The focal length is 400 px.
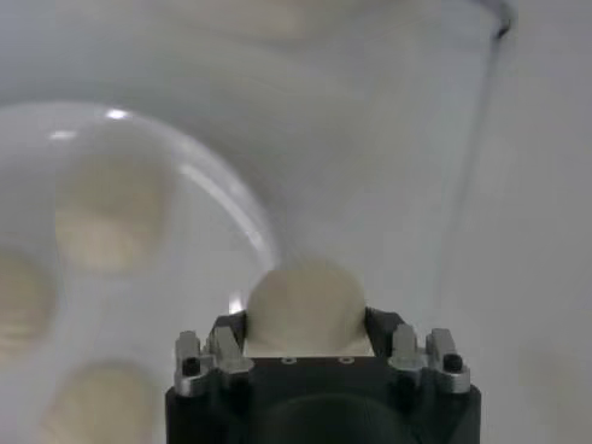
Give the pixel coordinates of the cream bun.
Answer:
(305, 302)

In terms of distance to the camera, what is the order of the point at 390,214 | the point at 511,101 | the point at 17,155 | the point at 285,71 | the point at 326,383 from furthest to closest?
the point at 511,101 > the point at 390,214 > the point at 285,71 > the point at 17,155 > the point at 326,383

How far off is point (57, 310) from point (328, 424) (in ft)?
0.879

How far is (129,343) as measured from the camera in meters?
0.330

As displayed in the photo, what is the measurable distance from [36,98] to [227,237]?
0.183 m

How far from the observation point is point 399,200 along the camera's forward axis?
1.444 ft

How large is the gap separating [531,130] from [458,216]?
15.6 centimetres

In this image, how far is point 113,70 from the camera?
0.322 m

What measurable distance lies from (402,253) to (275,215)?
157 mm

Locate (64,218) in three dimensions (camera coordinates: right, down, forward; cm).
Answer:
(-18.1, -0.2, 30.6)

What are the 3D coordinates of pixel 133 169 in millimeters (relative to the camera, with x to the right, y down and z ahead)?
(-131, -42, 318)

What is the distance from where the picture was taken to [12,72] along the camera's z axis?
0.964ft

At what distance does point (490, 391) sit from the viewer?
0.501 meters

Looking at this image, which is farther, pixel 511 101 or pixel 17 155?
pixel 511 101

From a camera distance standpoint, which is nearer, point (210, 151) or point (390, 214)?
point (210, 151)

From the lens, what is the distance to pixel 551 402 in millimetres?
547

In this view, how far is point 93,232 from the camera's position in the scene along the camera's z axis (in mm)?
315

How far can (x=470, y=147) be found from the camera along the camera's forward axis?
47.6 centimetres
